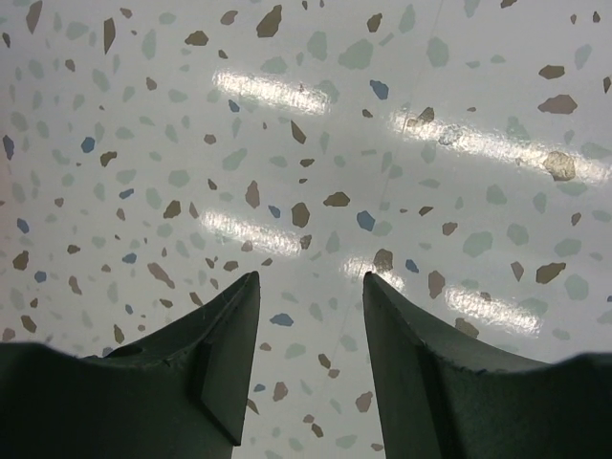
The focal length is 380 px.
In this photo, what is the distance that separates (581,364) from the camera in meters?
0.03

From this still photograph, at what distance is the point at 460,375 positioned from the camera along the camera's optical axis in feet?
0.17

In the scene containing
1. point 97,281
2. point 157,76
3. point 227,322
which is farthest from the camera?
point 97,281

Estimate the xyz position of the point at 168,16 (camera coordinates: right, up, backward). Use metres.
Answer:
(-0.110, 0.165, -0.281)

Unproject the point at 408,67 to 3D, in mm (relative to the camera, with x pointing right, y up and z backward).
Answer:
(63, 112, -249)

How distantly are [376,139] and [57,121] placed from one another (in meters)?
0.28

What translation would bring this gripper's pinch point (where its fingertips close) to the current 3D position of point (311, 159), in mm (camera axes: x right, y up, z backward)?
(0, 74, -127)

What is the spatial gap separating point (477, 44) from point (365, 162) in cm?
10.1

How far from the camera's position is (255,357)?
12.67 inches

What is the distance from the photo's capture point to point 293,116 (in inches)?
10.77

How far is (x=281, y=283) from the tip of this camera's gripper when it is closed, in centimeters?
15.6

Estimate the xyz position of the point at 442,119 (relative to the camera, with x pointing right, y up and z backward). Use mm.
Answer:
(86, 78, -250)

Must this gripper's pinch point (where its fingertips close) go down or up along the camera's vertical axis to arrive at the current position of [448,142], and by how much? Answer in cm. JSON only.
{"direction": "up", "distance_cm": 8.0}

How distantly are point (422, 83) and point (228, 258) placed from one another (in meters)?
0.20

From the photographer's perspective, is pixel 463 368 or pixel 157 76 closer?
pixel 463 368

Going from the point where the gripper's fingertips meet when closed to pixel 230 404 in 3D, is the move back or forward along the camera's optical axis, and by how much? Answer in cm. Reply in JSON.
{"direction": "back", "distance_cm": 5.0}

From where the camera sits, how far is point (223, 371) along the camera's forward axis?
9.0 cm

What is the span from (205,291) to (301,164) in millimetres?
137

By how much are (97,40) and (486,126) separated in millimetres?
305

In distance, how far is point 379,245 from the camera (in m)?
0.28

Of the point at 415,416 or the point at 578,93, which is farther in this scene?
the point at 578,93

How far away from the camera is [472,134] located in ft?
0.81

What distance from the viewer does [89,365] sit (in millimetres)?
41

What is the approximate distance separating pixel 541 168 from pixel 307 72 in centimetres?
17.0

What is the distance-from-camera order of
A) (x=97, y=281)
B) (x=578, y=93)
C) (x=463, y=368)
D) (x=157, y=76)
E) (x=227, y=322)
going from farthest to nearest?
(x=97, y=281), (x=157, y=76), (x=578, y=93), (x=227, y=322), (x=463, y=368)

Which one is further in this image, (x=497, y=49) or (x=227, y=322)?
(x=497, y=49)

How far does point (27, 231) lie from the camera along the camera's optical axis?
1.169ft
